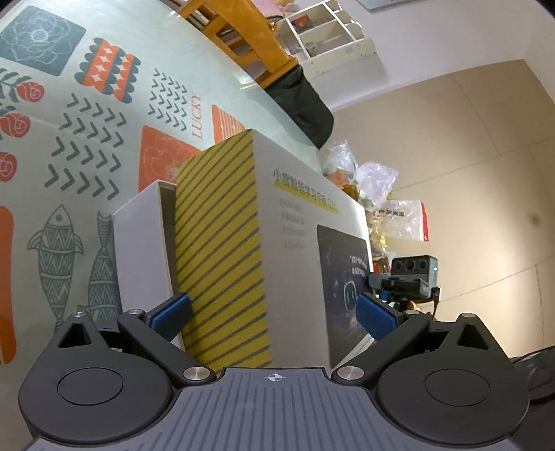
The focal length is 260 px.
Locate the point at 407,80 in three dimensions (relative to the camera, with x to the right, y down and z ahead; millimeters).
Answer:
(725, -860, 1098)

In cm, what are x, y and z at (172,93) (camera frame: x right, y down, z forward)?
(-14.2, -19.7, 29.6)

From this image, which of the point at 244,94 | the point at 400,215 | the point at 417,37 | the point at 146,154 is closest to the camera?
the point at 146,154

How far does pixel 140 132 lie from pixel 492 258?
1.273 meters

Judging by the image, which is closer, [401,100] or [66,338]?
[66,338]

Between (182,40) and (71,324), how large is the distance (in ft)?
1.612

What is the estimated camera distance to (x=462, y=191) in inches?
36.67

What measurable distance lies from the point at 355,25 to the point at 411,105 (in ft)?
2.292

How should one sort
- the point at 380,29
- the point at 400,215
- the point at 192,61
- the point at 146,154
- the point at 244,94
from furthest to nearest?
the point at 380,29 > the point at 400,215 > the point at 244,94 > the point at 192,61 > the point at 146,154

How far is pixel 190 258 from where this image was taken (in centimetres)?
14.5

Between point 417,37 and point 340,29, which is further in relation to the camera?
point 340,29

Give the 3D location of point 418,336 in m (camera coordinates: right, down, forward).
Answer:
(0.050, 0.035, 0.076)

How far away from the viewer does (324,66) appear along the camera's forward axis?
132.7cm

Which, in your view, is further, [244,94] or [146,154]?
[244,94]

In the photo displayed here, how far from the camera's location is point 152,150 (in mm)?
245

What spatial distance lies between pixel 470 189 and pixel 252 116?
1008 millimetres

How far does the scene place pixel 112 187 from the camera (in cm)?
19.1

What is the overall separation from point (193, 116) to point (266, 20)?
0.675 metres

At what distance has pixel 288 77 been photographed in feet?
2.485

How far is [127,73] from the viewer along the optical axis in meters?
0.226

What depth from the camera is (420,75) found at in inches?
41.66

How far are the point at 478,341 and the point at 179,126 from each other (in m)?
0.352

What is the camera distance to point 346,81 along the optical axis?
129.9cm
